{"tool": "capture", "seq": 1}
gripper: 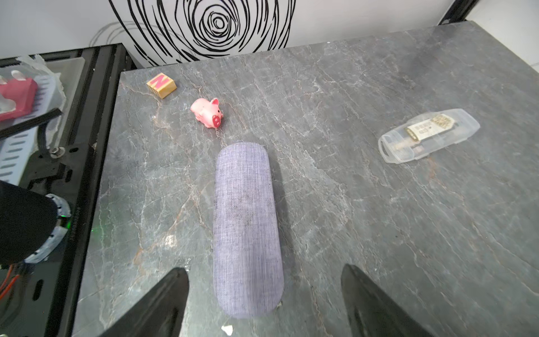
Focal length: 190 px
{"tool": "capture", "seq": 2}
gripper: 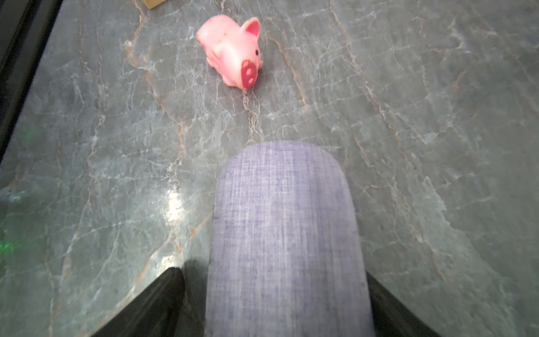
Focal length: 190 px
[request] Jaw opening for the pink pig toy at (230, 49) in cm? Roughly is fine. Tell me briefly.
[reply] 3 centimeters wide.
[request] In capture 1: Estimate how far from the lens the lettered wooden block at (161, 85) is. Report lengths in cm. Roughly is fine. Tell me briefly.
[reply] Somewhere near 29 centimeters.
